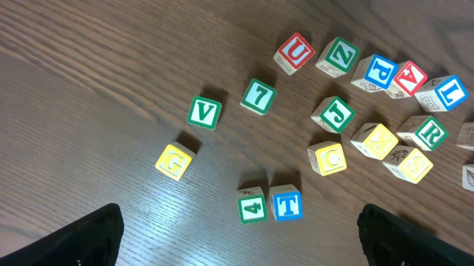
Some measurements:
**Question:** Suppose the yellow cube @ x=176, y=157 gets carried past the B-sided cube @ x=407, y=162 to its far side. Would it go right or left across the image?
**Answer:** Right.

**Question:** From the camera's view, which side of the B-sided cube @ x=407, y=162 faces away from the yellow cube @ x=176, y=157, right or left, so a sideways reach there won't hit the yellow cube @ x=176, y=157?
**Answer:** Right.

